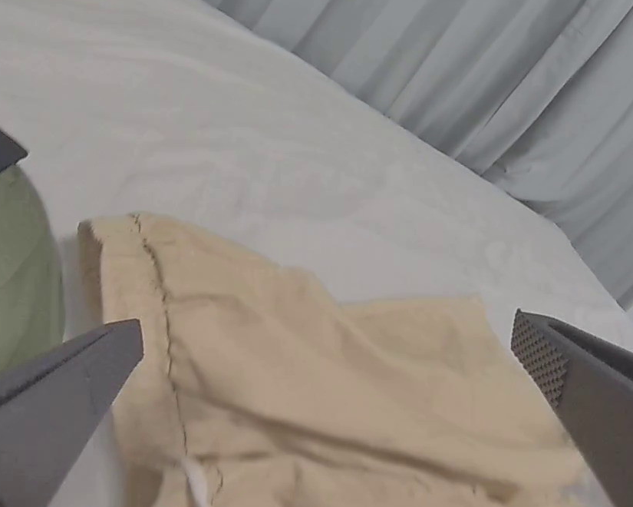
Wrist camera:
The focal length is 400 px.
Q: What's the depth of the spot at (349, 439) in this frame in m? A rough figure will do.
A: 0.20
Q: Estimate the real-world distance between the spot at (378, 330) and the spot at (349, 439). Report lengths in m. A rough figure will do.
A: 0.16
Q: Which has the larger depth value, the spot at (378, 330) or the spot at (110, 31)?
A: spot at (110, 31)
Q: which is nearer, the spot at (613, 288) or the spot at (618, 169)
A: spot at (618, 169)
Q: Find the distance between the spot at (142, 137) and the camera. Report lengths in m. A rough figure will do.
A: 0.34
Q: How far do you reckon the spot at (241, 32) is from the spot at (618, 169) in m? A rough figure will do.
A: 1.45
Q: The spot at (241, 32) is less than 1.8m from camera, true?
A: Yes
